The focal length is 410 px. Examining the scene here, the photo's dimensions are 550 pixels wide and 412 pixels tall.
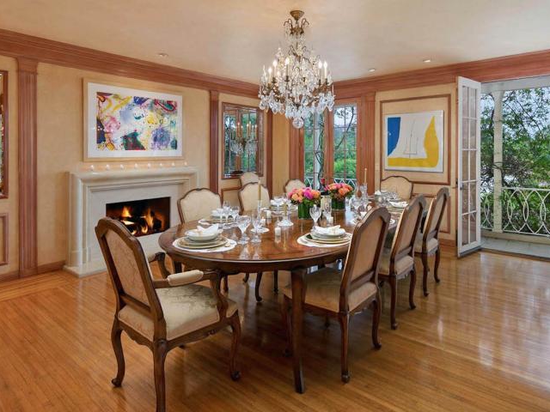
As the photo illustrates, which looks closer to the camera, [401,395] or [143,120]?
[401,395]

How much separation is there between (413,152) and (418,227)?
2717mm

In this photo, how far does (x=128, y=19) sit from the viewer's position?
3551 millimetres

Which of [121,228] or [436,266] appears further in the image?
[436,266]

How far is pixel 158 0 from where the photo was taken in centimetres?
312

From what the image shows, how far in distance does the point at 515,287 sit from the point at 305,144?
3939mm

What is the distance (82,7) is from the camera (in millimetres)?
3276

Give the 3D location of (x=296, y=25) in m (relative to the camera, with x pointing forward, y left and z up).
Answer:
(3.41, -0.18, 1.49)

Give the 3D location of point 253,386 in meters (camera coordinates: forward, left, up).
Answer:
(2.24, 0.11, -0.98)

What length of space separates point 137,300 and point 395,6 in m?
2.82

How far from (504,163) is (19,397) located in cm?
678

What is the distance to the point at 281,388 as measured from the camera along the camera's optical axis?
2.22 m

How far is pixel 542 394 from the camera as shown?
82.8 inches

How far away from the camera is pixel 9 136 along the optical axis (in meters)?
4.07

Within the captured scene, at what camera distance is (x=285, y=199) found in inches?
142

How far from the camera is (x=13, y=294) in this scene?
3.77 m

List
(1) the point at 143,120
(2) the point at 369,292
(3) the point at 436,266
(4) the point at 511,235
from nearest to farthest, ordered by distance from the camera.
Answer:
(2) the point at 369,292
(3) the point at 436,266
(1) the point at 143,120
(4) the point at 511,235

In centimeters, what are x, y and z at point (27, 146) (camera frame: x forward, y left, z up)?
(417, 246, 59)

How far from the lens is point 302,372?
7.65 feet

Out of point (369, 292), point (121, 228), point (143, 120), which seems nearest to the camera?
point (121, 228)

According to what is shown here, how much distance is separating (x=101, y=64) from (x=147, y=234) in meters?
2.11

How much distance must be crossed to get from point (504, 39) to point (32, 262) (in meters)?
5.27

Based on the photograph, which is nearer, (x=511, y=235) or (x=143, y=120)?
(x=143, y=120)
